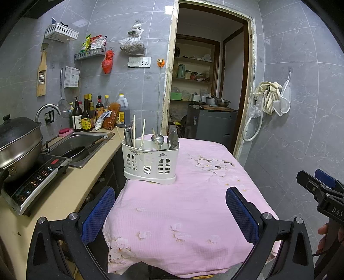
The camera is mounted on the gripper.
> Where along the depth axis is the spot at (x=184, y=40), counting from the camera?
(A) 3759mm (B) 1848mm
B
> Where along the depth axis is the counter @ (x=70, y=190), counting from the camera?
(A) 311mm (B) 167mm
A
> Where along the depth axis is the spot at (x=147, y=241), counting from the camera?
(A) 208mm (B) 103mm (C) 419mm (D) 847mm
A
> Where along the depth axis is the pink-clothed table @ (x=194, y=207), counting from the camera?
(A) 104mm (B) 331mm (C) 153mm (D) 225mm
B
